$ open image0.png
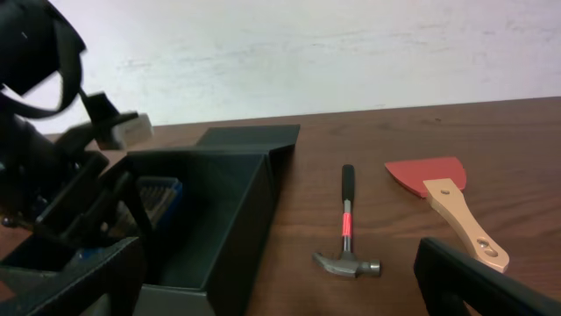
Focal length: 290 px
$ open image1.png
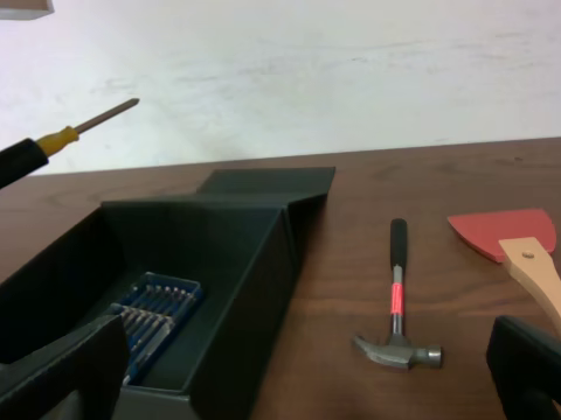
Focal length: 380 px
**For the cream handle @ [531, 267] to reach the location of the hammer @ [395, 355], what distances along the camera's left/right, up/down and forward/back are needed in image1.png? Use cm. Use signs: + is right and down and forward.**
[-12.5, 5.5, -4.7]

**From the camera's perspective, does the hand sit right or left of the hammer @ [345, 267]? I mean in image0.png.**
left

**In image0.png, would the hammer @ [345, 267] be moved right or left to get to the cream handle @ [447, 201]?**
right

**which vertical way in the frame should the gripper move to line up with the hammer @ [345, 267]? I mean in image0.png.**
down

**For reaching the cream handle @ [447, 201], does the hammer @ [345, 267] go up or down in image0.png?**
up

